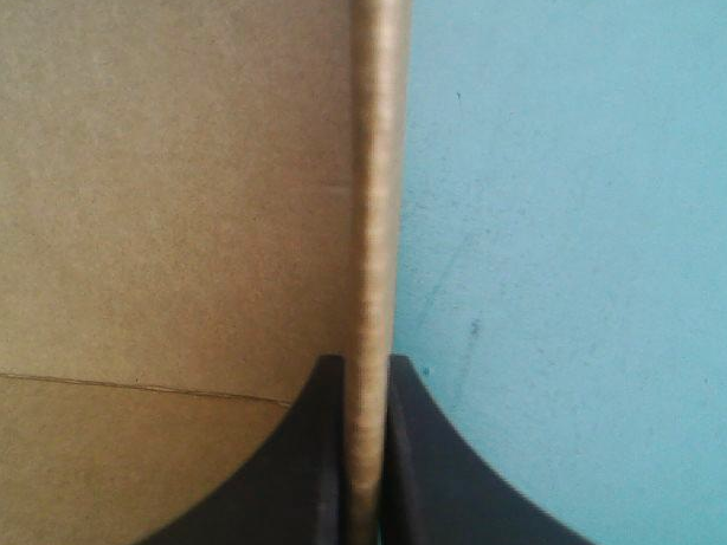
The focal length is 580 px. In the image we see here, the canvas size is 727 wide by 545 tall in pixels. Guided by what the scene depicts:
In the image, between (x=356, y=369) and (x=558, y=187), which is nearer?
(x=356, y=369)

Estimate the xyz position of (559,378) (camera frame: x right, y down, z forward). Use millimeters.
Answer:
(113, 61, 344)

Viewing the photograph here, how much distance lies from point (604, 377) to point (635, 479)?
0.188ft

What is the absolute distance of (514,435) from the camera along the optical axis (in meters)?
0.34

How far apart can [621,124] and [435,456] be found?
33.3 centimetres

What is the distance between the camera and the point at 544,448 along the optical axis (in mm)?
340

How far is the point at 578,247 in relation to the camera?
351mm

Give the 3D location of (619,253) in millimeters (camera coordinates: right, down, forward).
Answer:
(152, -11, 350)

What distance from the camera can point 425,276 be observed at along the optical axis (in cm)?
35.0

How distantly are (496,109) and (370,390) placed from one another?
1.005 feet

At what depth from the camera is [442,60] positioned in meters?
0.36

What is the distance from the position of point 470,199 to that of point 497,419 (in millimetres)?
130

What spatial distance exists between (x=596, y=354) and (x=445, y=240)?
0.354 ft

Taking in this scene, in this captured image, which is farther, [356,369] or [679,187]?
[679,187]

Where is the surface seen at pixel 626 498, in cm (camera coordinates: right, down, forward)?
(14.7, 12.6, 33.7)

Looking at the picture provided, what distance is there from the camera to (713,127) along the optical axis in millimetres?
357

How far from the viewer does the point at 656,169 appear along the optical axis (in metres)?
0.35

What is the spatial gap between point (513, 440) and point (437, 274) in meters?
0.10

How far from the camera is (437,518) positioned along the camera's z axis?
6.8cm

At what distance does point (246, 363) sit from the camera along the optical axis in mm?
167
